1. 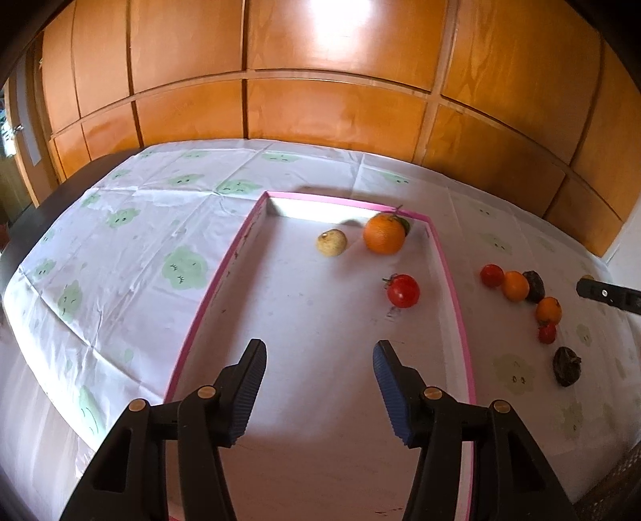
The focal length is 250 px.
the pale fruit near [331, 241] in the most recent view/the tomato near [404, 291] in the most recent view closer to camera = the tomato
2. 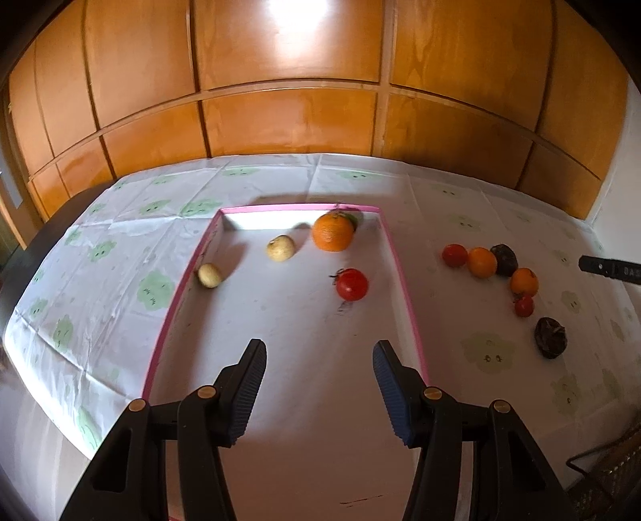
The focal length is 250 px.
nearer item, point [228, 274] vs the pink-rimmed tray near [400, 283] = the pink-rimmed tray near [400, 283]
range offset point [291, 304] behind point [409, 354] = 46mm
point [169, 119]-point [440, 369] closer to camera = point [440, 369]
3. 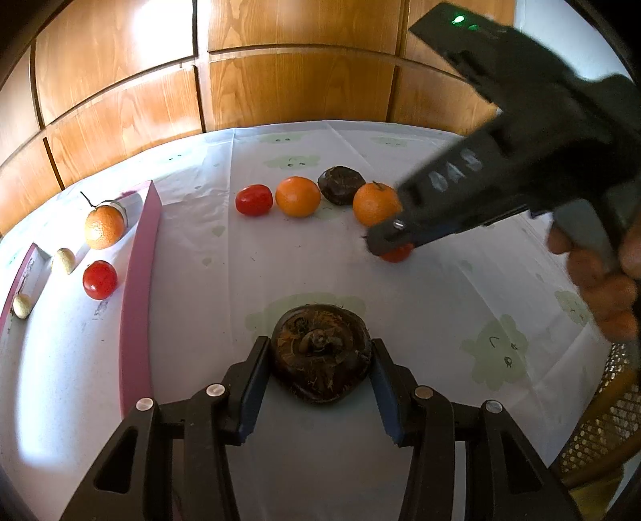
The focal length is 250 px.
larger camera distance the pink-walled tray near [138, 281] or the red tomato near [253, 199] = the red tomato
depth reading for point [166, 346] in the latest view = 117mm
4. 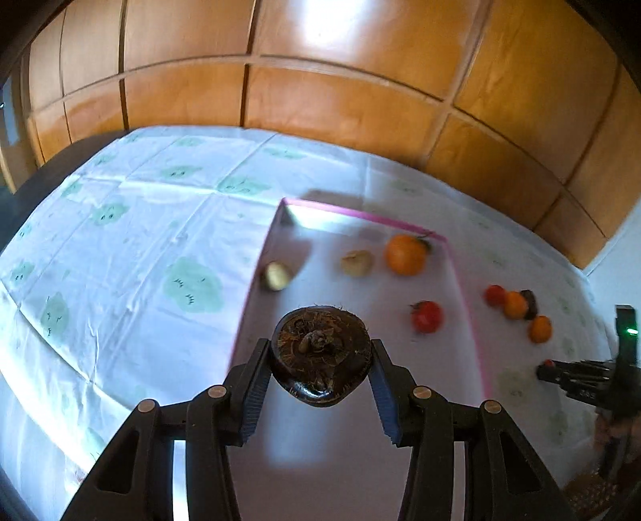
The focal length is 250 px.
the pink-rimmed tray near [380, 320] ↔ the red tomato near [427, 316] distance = 40mm
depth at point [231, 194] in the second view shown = 344mm
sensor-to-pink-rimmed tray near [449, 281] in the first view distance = 193mm
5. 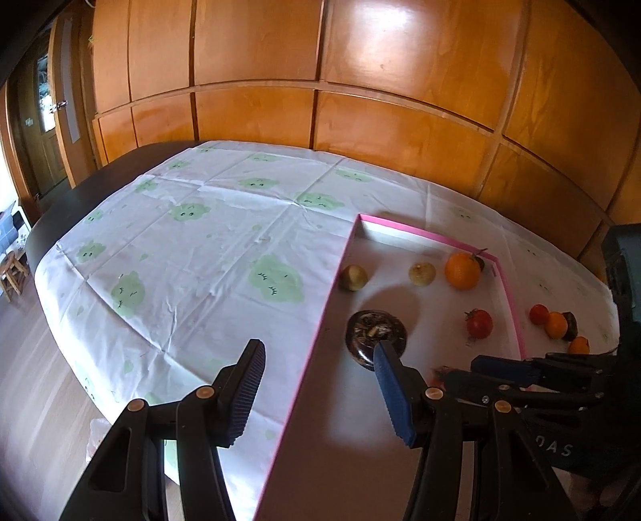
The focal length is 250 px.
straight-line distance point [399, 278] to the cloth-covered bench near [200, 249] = 222mm
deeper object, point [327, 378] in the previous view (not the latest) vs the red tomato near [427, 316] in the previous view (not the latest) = the red tomato near [427, 316] in the previous view (not the latest)
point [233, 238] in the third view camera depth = 178mm
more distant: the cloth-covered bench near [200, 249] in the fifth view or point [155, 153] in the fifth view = point [155, 153] in the fifth view
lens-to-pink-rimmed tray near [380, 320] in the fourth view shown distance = 202mm
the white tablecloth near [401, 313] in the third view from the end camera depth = 144mm
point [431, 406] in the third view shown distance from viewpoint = 66mm
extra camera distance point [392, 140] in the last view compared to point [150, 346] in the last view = 268mm
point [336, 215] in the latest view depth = 317mm
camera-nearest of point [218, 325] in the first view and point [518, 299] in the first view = point [218, 325] in the first view
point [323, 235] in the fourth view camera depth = 251mm
